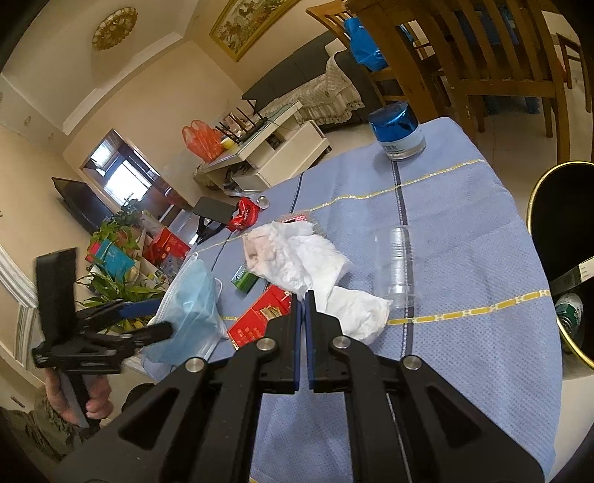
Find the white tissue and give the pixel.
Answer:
(293, 253)

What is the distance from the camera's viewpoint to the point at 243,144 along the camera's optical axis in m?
1.259

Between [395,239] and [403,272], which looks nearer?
[403,272]

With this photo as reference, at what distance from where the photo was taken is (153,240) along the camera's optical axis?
1.826 m

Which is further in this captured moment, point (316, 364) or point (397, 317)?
point (397, 317)

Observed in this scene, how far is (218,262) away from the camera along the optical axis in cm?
39.6

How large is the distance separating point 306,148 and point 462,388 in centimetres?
154.4

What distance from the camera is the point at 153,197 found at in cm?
300.9

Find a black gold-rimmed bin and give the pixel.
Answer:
[535, 193]

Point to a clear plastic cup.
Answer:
(397, 268)

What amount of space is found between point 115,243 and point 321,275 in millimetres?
1100

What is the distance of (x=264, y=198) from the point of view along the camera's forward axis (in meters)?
0.417

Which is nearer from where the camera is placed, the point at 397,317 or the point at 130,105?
the point at 397,317

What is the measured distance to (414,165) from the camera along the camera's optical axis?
24.7cm

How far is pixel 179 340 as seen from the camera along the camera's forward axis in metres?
0.208

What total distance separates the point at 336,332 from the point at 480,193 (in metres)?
0.193

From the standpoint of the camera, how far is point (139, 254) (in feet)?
3.383

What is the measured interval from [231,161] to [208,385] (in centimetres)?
147.3

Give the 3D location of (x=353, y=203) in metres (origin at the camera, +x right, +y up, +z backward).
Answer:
(0.066, 0.044, -0.271)

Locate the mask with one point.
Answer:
(189, 305)

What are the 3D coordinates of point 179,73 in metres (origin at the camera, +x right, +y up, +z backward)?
(-1.870, 2.586, -2.495)
